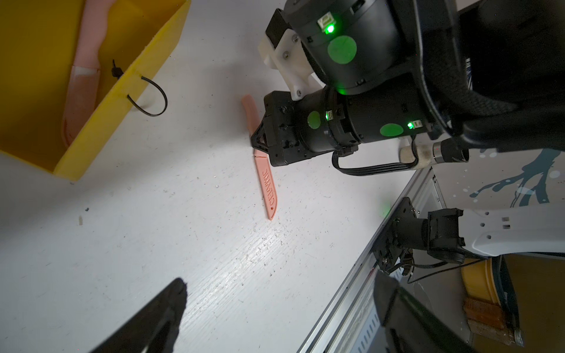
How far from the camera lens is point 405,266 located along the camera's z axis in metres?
0.475

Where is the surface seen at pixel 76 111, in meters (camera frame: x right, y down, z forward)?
(-0.188, -0.053, 0.182)

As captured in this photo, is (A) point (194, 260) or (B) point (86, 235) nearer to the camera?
(B) point (86, 235)

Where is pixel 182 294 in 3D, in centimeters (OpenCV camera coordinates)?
(-4.6, 5.3, 9.1)

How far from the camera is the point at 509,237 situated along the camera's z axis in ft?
0.988

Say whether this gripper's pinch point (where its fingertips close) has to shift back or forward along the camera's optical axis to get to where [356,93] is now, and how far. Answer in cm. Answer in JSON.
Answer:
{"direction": "forward", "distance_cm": 4.2}

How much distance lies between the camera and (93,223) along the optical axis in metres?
0.183

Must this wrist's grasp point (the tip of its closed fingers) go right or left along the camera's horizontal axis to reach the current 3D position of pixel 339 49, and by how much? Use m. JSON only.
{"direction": "right", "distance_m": 0.034}

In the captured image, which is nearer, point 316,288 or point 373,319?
point 316,288

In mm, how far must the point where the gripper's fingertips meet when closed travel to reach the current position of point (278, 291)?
216

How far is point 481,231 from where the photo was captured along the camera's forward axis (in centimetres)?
33.2

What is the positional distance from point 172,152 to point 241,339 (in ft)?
0.752

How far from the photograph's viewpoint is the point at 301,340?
0.294m

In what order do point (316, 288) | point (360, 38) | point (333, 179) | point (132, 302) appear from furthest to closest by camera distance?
point (333, 179) → point (316, 288) → point (132, 302) → point (360, 38)

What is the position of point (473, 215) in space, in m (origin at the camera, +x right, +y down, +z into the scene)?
(0.345, 0.071, 0.355)

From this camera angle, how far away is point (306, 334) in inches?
11.78

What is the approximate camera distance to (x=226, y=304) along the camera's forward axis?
0.240m

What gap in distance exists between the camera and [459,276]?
664 millimetres

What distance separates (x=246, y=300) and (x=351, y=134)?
0.749ft

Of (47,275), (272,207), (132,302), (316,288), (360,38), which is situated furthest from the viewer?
(316,288)

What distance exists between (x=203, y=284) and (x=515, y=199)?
79.7 cm

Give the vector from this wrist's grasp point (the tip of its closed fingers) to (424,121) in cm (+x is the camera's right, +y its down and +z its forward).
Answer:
(9.3, -8.2, 3.3)

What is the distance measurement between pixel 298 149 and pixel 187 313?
0.205m

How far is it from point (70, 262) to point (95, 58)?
182 mm

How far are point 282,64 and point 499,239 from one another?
41.1 centimetres

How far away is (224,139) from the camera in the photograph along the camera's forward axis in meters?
0.265

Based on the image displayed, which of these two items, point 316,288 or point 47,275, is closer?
point 47,275
